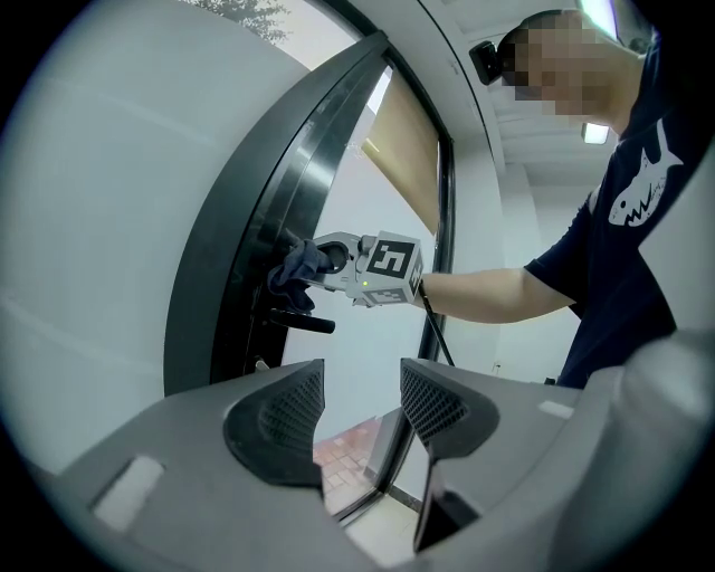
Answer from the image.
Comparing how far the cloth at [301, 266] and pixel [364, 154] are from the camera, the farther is pixel [364, 154].
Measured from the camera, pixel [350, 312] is 0.42 metres away.
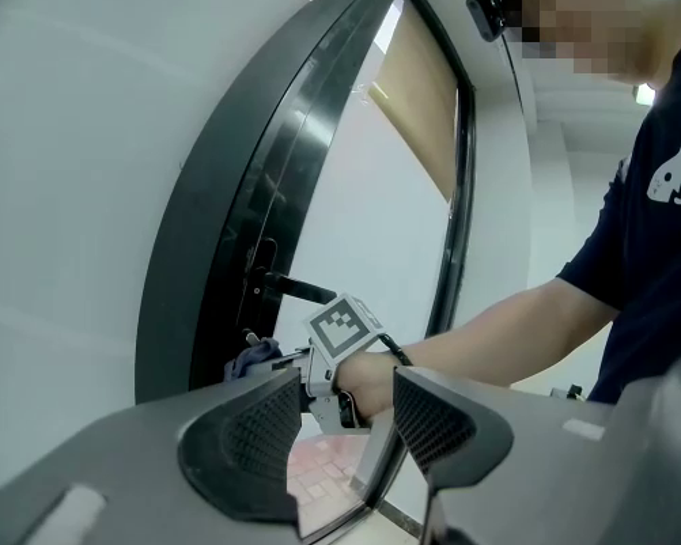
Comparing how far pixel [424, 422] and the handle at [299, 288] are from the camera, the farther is the handle at [299, 288].
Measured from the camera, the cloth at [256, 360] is 0.25 metres away.
